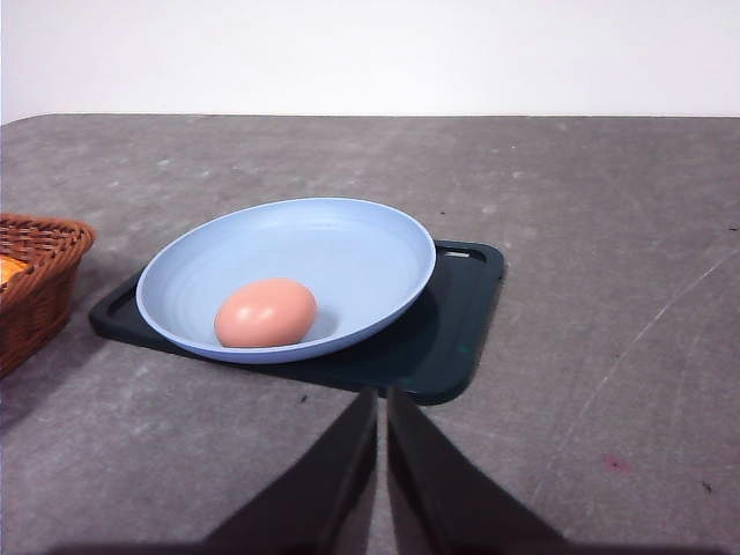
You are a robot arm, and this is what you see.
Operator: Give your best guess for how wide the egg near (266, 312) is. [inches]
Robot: about 2.2 inches
